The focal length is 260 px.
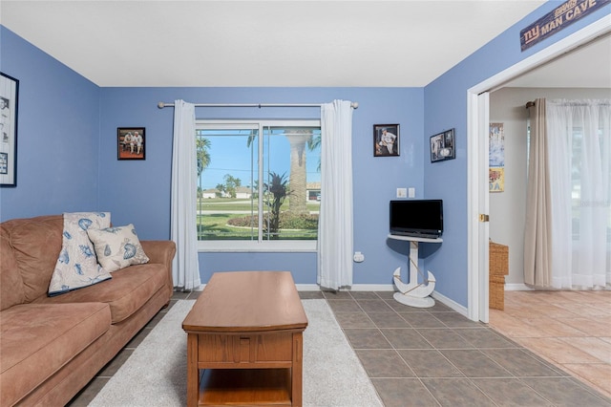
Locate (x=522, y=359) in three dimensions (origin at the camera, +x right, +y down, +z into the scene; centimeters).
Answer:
(159, 114, 187)

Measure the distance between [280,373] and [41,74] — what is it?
3412 millimetres

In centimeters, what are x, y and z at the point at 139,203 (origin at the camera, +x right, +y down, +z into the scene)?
(-213, -1, 328)

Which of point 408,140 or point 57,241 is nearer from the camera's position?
point 57,241

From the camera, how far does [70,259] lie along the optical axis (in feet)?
6.55

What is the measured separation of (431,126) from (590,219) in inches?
91.5

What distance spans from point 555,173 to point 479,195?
5.43 ft

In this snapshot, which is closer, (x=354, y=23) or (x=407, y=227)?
(x=354, y=23)

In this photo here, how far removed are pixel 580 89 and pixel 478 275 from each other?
3072 millimetres

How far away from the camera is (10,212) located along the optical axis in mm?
2191

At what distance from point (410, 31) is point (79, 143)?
3.66 meters

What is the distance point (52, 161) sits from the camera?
102 inches

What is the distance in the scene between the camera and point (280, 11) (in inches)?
76.9

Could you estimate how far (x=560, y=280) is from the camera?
3.23 meters

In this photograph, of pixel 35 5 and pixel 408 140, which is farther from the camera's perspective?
pixel 408 140

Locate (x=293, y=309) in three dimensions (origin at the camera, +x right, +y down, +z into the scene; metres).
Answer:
(-0.07, 0.62, 1.49)

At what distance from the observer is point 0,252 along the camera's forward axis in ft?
5.55

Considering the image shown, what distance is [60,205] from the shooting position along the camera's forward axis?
8.87 ft

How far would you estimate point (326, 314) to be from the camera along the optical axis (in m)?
2.61

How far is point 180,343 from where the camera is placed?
205 centimetres

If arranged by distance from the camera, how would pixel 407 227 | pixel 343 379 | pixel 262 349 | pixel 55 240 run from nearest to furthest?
1. pixel 262 349
2. pixel 343 379
3. pixel 55 240
4. pixel 407 227

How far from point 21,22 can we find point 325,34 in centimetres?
248

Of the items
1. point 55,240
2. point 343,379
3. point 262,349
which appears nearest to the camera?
point 262,349
